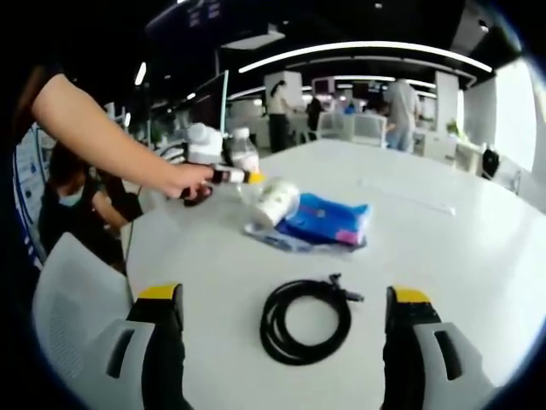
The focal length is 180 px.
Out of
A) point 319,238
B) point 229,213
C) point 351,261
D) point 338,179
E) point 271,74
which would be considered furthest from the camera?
point 271,74

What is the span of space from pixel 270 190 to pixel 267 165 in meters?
0.40

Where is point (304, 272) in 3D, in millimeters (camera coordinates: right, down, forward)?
(33, 94, 248)

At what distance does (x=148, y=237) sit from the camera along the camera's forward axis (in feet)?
1.13

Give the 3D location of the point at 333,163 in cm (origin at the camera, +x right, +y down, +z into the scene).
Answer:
(19.7, -16.8, 65.6)

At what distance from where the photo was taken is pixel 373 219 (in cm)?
33.8

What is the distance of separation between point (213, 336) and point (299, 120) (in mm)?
3684

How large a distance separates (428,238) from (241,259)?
35.1 centimetres

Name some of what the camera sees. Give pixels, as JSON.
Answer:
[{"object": "coiled black cable", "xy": [305, 320]}]

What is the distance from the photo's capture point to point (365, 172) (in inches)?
21.87

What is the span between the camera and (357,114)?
6.173ft

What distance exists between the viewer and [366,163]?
0.64 m

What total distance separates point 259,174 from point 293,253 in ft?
0.66

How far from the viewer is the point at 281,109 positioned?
3.13m

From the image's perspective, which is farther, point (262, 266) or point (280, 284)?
point (262, 266)

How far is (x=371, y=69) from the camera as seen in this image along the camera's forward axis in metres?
3.58

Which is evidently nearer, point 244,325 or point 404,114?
point 244,325

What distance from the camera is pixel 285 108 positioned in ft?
10.31
